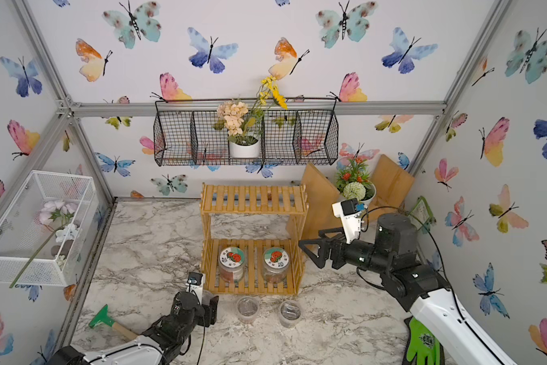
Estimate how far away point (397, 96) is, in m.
0.95
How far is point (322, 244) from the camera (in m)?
0.64
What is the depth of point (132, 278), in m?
1.00
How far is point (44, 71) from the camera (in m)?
0.85
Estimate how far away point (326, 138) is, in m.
1.02
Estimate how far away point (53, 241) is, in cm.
71.2
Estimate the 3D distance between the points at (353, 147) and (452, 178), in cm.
32.2
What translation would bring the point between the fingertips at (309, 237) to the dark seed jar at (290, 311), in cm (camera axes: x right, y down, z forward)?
-2.4, 21.7, 13.9
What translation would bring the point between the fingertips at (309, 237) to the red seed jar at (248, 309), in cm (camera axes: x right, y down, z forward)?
-14.4, 21.1, 13.9
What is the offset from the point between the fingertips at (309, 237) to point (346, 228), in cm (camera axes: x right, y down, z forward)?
5.7, -2.3, -8.9
